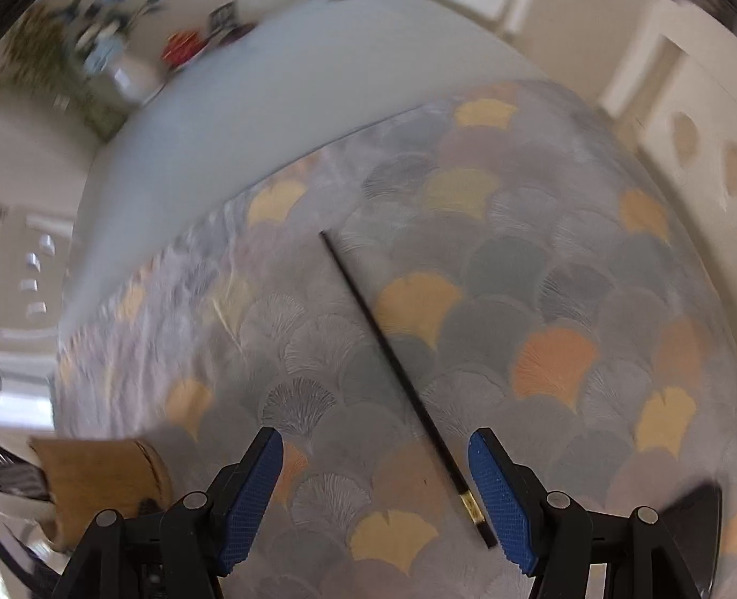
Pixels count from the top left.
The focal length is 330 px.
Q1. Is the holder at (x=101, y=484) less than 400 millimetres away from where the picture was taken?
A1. Yes.

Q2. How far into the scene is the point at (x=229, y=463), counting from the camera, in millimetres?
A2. Maybe 209 millimetres.

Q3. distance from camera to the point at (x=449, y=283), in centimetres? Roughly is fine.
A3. It's 21 centimetres away.

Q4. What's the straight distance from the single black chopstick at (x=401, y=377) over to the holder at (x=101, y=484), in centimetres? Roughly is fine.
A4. It comes to 24 centimetres.

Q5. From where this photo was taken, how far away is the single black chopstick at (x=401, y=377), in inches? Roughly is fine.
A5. Roughly 8 inches from the viewpoint.

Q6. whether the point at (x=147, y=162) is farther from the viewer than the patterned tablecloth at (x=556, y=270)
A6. Yes.

